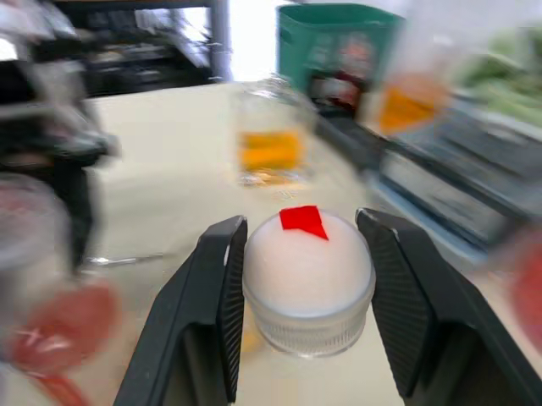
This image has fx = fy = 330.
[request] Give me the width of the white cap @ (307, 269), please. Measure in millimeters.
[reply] Approximately 33 millimeters
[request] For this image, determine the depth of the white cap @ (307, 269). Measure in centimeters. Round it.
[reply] Approximately 8 centimeters
